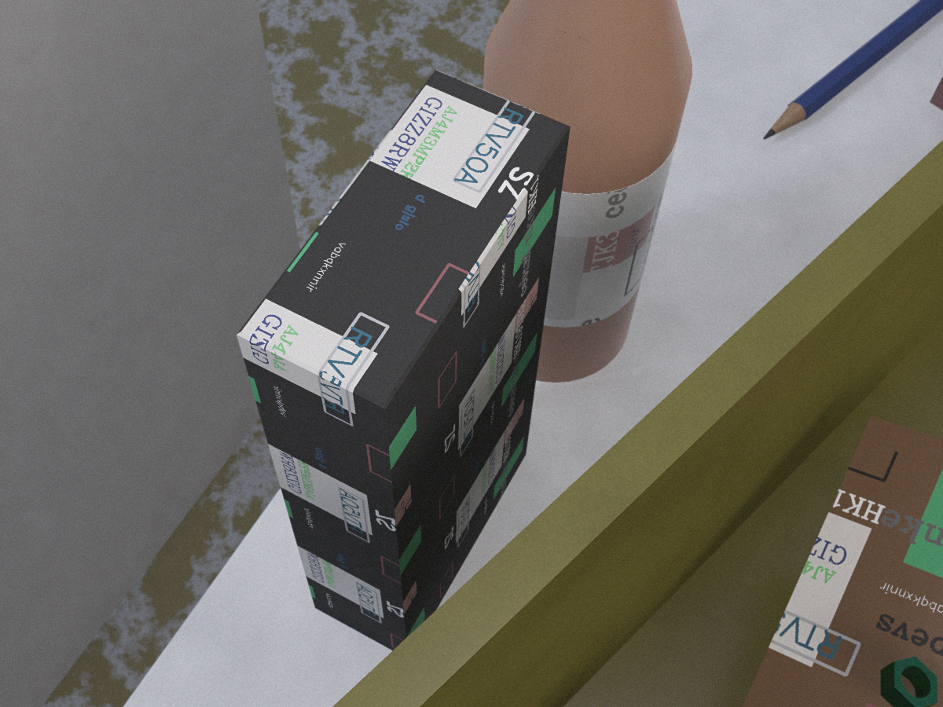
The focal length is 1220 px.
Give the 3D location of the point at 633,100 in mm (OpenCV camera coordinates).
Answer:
(44, -68, 331)

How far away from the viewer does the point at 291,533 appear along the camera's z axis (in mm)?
425

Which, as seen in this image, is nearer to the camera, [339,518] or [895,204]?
[895,204]

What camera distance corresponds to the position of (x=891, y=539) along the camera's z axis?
351 millimetres

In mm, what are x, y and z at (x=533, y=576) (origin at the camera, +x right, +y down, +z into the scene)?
(12, 44, 242)

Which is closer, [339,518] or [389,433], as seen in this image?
[389,433]

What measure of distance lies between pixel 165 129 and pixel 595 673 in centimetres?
63.6

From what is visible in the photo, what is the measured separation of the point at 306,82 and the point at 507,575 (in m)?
1.411

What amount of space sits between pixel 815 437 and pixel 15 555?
77.3 centimetres

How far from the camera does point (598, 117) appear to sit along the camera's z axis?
33.3cm

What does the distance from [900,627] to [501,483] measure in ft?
0.455

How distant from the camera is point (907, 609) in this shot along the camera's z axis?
341mm

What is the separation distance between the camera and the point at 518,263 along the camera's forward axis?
299 mm

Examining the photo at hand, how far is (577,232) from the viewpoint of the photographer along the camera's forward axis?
374 mm

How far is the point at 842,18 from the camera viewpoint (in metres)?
0.554

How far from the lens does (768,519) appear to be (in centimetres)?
42.8

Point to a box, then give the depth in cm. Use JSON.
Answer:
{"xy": [411, 353], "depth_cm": 25.4}

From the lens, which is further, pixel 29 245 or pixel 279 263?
pixel 279 263
